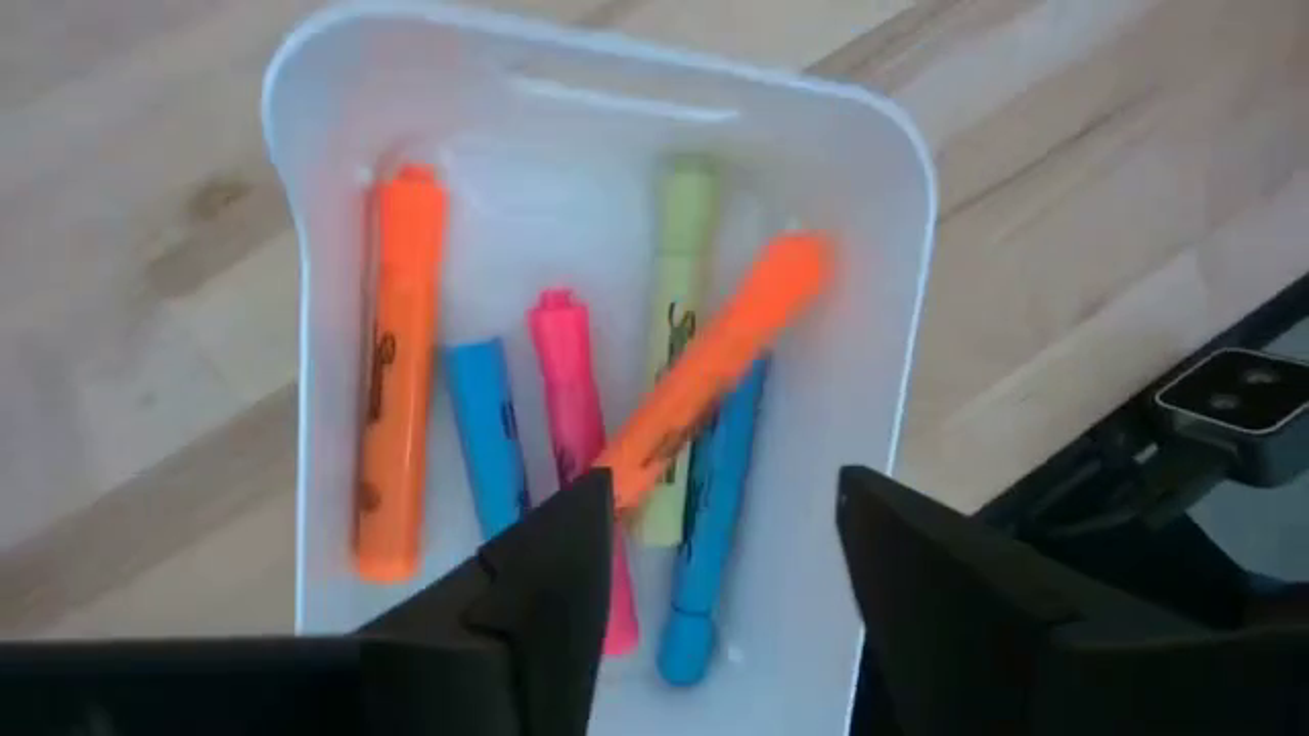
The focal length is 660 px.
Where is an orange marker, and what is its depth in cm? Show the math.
Pixel: (716, 362)
Edge pixels: (690, 344), (735, 383)
Span in the image = √((735 - 690)² + (383 - 344)²) = 60 px
Real span ≈ 1.8 cm
Depth = focal length × real span / span in the image = 660 × 1.8 / 60 = 19.8 cm
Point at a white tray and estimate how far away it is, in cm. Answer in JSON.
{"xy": [903, 223], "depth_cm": 16.2}
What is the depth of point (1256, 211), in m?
0.29
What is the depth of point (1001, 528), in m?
0.28
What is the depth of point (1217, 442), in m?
0.25
